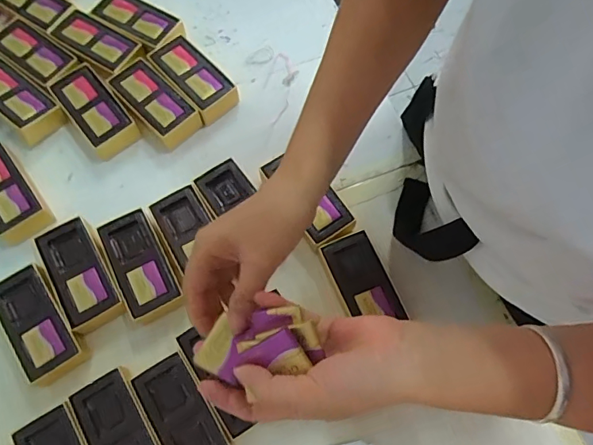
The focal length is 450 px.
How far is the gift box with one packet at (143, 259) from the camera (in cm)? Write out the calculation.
Edges: (118, 218), (161, 314)
Actual size: about 11.4 cm
Size in the image = sqrt((161 - 118)^2 + (314 - 218)^2) = 105 px
Depth = focal length * actual size / size in the image = 450 * 11.4 / 105 = 48.9 cm
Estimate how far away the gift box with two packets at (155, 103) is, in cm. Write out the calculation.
Edges: (124, 68), (190, 136)
Actual size: about 11.8 cm
Size in the image = sqrt((190 - 124)^2 + (136 - 68)^2) = 95 px
Depth = focal length * actual size / size in the image = 450 * 11.8 / 95 = 55.9 cm
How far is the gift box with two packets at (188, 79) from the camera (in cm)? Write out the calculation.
Edges: (166, 42), (226, 112)
Actual size: about 11.6 cm
Size in the image = sqrt((226 - 166)^2 + (112 - 42)^2) = 92 px
Depth = focal length * actual size / size in the image = 450 * 11.6 / 92 = 56.7 cm
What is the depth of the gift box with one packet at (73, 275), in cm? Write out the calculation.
Edges: (56, 226), (101, 325)
Actual size: about 11.7 cm
Size in the image = sqrt((101 - 56)^2 + (325 - 226)^2) = 109 px
Depth = focal length * actual size / size in the image = 450 * 11.7 / 109 = 48.3 cm
